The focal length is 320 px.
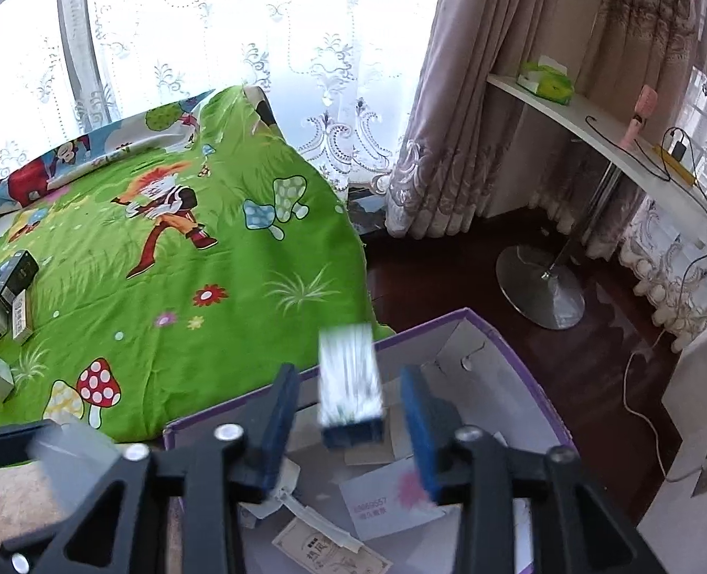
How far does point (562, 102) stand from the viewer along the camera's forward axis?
0.61 meters

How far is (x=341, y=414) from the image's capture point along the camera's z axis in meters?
0.10

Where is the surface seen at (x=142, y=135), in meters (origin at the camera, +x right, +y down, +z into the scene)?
(-0.435, -0.315, 0.511)

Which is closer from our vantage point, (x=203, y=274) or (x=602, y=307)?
(x=203, y=274)

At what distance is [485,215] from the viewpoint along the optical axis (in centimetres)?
124.1

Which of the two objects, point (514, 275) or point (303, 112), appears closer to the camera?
point (303, 112)

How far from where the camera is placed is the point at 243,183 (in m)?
0.37

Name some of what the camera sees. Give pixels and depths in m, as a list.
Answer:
- white shelf (603,130): 0.567 m
- cartoon-print green bedsheet (147,256): 0.326 m
- green tissue pack (546,78): 0.568 m

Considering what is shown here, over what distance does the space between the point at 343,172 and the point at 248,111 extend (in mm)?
637

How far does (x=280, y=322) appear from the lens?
284 mm

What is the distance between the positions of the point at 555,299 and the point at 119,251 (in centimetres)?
133.9

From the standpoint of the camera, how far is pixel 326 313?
0.962 ft

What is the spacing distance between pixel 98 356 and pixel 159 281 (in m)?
0.11

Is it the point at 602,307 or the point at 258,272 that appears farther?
the point at 602,307

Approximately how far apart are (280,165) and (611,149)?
0.67 metres

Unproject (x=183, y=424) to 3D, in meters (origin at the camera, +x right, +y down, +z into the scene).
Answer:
(-0.133, 0.108, 0.212)

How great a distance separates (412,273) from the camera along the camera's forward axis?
113.1 centimetres

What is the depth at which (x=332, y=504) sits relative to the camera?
0.25m
